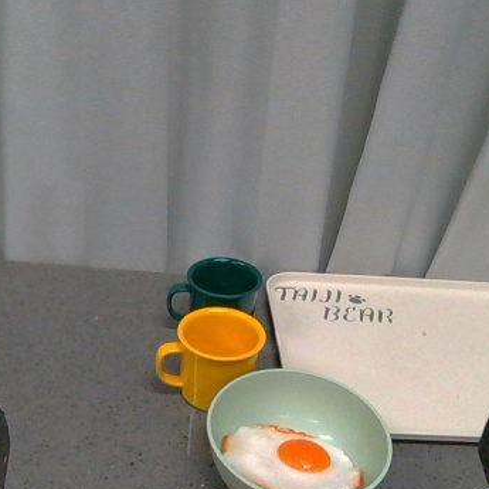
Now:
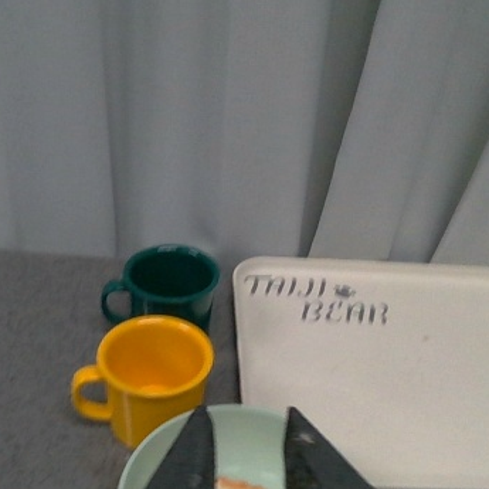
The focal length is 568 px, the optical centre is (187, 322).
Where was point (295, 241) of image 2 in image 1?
[315, 258]
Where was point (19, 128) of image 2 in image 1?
[96, 165]
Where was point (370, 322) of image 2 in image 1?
[379, 322]
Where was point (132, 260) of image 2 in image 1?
[193, 267]
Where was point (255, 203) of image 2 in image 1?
[284, 226]
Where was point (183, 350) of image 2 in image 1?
[242, 330]
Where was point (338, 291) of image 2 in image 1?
[351, 299]
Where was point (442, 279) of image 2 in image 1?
[437, 290]
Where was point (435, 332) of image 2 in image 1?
[432, 329]
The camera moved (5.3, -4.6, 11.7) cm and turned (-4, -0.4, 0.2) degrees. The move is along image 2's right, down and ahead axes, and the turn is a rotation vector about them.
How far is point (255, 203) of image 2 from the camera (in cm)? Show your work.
Match in image 1: (284, 226)
Lens distortion: small
With the camera's turn undone = (284, 226) rotated by (4, 0.4, -0.2) degrees = (289, 184)
Shift in x = 289 − 255 = 34 px
Pixels from centre = 289 − 187 = 102 px
Depth = (focal length × move right − pixels from centre × move ahead) / shift = (568 × 5.3 − 102 × 11.7) / 34 = (3010.4 − 1193.4) / 34 = 1817 / 34 = 53.4 cm
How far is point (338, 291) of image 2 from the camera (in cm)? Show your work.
Match in image 1: (351, 299)
Lens distortion: small
With the camera's turn undone = (351, 299) rotated by (4, 0.4, -0.2) degrees = (356, 258)
Shift in y = 258 − 291 = -33 px
Pixels from centre = 258 − 322 = -64 px
Depth = (focal length × move down − pixels from centre × move ahead) / shift = (568 × (-4.6) − (-64) × 11.7) / (-33) = (-2612.8 − (-748.8)) / (-33) = -1864 / (-33) = 56.5 cm
